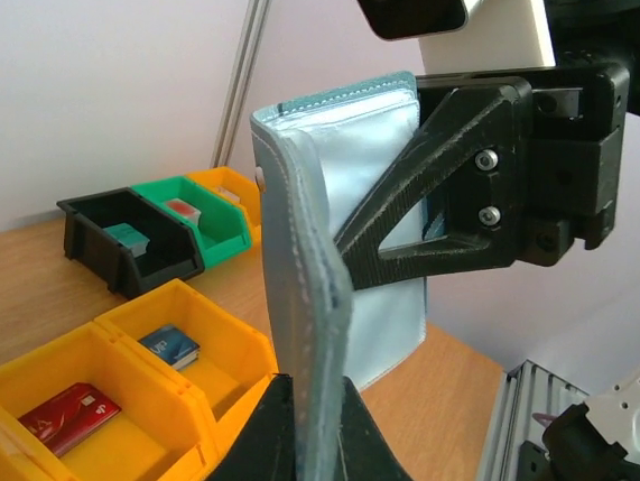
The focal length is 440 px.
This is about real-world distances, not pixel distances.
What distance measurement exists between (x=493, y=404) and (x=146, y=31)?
76.6cm

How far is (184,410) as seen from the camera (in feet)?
1.283

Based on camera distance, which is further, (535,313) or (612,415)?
(535,313)

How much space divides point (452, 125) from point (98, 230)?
1.748ft

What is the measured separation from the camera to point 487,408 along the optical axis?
64.1 centimetres

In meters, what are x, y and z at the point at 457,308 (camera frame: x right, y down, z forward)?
(0.253, 0.126, 0.811)

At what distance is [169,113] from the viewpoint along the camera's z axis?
0.780 m

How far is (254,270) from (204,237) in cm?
11.7

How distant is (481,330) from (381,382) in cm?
28.5

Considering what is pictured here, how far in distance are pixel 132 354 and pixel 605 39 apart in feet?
1.400

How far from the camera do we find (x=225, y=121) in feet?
2.998

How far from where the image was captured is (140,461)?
40.3cm

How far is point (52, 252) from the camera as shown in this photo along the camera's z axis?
609mm

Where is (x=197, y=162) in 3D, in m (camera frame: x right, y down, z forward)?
(-0.256, -0.164, 0.912)

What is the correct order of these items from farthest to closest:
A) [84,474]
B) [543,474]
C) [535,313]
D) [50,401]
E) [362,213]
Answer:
1. [535,313]
2. [543,474]
3. [50,401]
4. [84,474]
5. [362,213]

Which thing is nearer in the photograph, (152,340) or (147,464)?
(147,464)

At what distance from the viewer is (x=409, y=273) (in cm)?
14.7

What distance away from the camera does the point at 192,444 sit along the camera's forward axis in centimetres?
40.0

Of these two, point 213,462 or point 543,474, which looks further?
point 543,474

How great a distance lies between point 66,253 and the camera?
60.9cm

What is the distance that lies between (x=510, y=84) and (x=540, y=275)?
668 mm

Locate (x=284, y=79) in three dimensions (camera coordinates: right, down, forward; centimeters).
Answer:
(-7.0, -31.2, 84.6)

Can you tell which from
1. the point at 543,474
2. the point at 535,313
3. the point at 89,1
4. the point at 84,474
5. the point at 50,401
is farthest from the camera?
the point at 535,313
